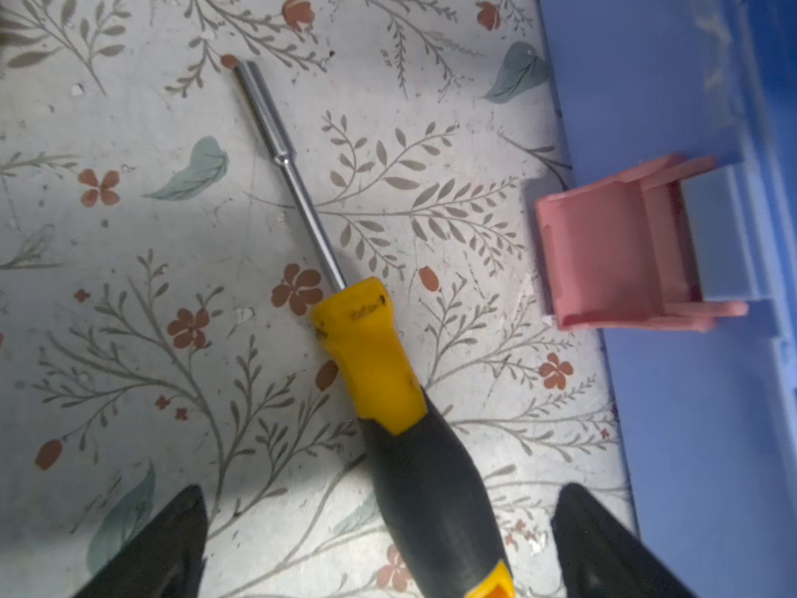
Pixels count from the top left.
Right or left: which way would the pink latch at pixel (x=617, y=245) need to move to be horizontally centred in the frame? Left.
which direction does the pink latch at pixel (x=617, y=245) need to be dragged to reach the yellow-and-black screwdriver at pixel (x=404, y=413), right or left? Left.
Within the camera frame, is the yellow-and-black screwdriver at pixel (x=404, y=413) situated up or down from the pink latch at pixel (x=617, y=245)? Down.
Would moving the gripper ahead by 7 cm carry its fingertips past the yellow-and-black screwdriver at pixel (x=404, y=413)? Yep.
